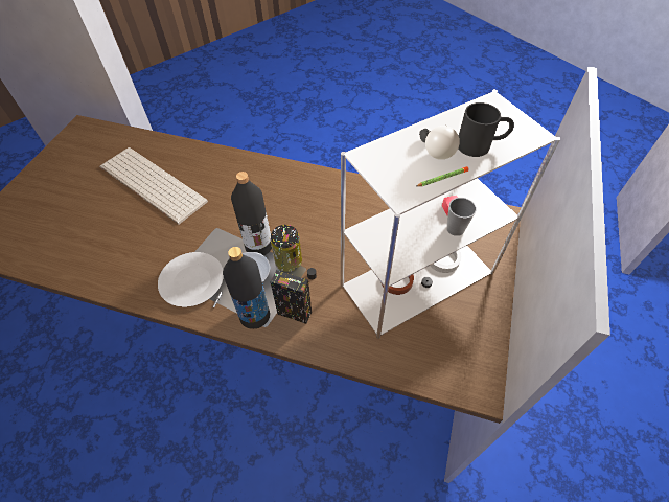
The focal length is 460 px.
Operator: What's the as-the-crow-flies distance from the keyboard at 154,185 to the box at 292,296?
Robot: Around 2.4 ft.
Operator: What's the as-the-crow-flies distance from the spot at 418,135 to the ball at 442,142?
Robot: Around 0.4 ft.
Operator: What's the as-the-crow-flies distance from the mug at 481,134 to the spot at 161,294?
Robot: Around 3.2 ft.
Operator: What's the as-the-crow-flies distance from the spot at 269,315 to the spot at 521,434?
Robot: Around 4.1 ft.
